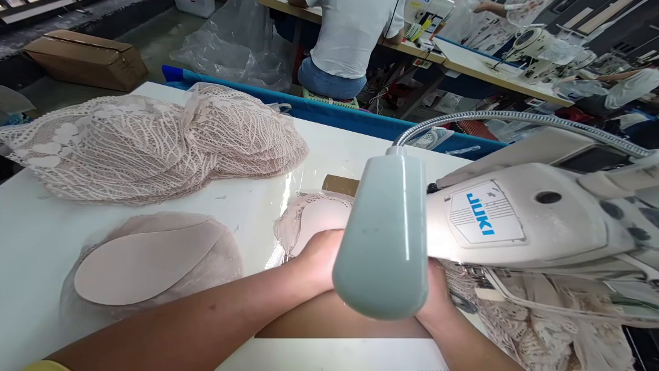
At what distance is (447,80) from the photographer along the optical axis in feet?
4.682

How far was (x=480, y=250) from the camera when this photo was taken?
0.425 ft

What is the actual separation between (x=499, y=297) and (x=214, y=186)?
0.445m

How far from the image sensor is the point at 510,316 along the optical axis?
25.6 centimetres

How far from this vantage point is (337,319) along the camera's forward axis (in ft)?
0.644

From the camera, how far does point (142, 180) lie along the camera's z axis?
194 millimetres

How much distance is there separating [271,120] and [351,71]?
0.856 metres

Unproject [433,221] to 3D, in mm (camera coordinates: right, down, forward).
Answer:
(86, 41, 165)

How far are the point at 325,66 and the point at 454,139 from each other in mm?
710

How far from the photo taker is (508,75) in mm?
1400

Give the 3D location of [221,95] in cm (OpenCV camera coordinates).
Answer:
(-15.1, -16.4, 25.4)

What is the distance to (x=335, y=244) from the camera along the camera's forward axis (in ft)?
0.682

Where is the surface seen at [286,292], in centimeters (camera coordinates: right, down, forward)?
(-4.1, 13.3, 16.4)

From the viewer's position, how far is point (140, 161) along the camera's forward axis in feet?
0.595

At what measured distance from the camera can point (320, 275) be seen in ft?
0.605
